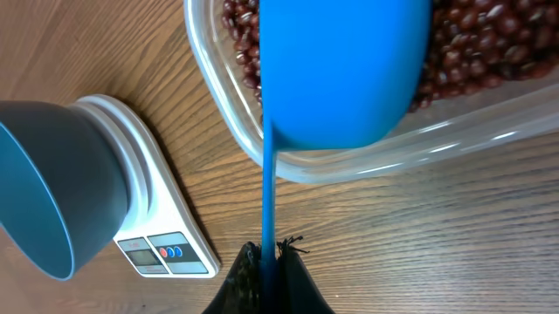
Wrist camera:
Which is more close to camera, point 374,100 or point 398,253? -> point 374,100
Is distance camera to point 106,17 smaller than 59 cm? -> yes
What is the depth value of point 380,228 (centimetres)? -> 19.5 cm
Distance of point 504,221 from camera < 7.8 cm? -> no
How far does point 374,100 sit from point 398,253 (centimetres)? -> 14.2 cm
Let me know the depth of point 297,267. Answer in centimetres. -> 7.4 cm
What's the 3D distance point 112,78 to point 297,267 (centimetres)? -> 29.4 cm
